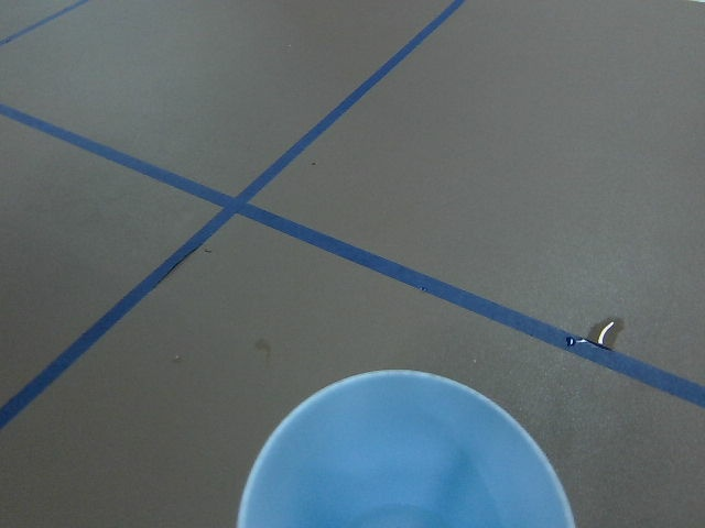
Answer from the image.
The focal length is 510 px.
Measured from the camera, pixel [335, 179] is 33 cm away.
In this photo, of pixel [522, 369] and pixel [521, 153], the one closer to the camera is pixel [522, 369].
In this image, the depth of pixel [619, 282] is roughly 26 cm.
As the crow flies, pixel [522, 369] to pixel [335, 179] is 17 cm.
